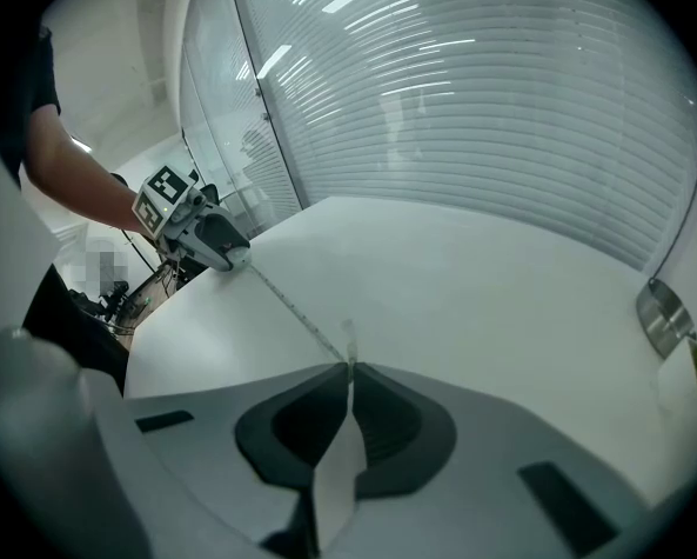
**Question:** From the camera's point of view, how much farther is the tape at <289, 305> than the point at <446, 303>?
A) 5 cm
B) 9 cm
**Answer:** A

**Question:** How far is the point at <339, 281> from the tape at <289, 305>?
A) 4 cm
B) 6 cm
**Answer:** B

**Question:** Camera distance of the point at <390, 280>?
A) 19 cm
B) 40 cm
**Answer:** A

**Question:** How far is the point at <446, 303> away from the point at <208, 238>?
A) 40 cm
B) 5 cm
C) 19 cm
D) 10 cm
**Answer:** A

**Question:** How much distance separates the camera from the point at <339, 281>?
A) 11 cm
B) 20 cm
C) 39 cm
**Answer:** B

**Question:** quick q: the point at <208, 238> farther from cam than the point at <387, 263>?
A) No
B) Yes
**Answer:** B

